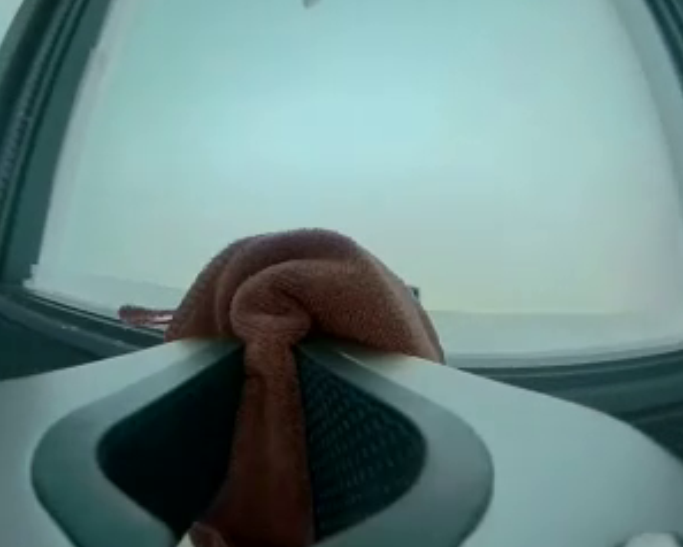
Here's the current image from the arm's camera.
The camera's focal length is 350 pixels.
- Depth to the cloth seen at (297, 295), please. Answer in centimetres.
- Approx. 10.3 centimetres.
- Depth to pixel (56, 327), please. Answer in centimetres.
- Approx. 27.8 centimetres.
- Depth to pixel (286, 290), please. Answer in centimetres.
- Approx. 10.2 centimetres.
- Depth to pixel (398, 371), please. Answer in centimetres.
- Approx. 9.0 centimetres.
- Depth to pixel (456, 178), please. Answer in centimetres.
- Approx. 31.8 centimetres.
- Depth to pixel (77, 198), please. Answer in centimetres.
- Approx. 38.1 centimetres.
